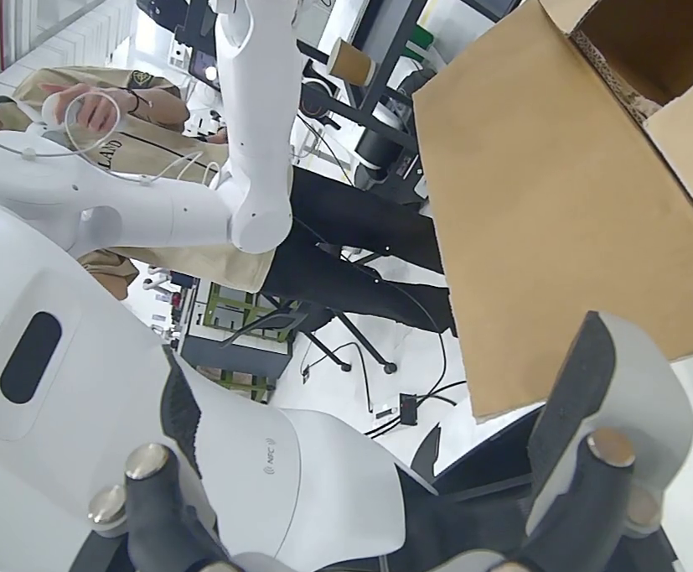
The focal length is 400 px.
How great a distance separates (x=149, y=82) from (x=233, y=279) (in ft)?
1.536

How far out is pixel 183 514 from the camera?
7.3cm

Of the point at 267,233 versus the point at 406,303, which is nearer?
the point at 267,233

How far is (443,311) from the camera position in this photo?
4.274 ft

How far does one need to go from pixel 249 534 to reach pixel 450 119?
1.299ft

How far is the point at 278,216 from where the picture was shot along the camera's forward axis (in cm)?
59.8

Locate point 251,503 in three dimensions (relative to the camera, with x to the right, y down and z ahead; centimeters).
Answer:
(-8.9, 20.6, 37.9)

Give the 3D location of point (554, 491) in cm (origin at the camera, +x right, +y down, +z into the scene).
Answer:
(3.9, 4.0, 7.1)

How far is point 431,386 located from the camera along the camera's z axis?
1562 millimetres

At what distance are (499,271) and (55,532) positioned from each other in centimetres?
31.1

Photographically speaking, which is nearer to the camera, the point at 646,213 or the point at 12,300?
the point at 646,213

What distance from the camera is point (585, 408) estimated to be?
2.96 inches

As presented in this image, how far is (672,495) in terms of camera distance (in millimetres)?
265

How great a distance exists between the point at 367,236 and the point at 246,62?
0.669 m

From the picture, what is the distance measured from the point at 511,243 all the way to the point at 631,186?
0.064 meters

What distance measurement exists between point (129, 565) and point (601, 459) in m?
0.089

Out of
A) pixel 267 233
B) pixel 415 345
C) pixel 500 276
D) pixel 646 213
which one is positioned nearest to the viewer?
pixel 646 213

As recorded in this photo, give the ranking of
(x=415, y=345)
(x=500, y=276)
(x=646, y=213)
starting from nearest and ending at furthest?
(x=646, y=213) < (x=500, y=276) < (x=415, y=345)

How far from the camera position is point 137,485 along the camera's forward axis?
76 millimetres

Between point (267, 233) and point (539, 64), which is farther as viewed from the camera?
point (267, 233)

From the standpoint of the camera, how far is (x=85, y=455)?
0.281 meters

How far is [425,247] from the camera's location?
1.135 metres

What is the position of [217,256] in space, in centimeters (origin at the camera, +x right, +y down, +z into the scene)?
(-28.2, -5.4, 90.9)
